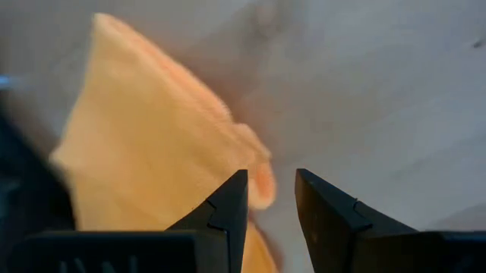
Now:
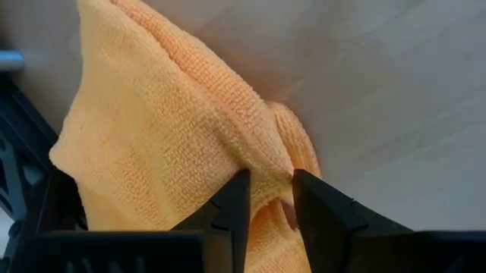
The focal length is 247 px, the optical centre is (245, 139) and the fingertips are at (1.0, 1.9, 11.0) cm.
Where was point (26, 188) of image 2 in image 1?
[6, 192]
